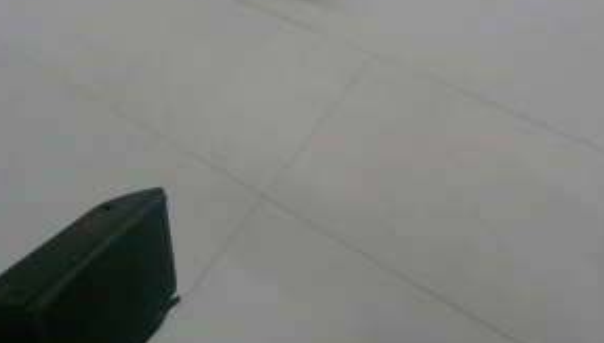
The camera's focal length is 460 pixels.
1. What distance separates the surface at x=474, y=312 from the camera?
The surface at x=474, y=312 sits about 167 millimetres away.
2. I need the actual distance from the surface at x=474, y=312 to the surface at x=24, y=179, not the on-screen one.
Close to 212 millimetres.
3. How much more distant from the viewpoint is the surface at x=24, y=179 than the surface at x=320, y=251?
By about 42 millimetres.
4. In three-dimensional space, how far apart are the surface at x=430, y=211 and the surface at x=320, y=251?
Roughly 49 millimetres.
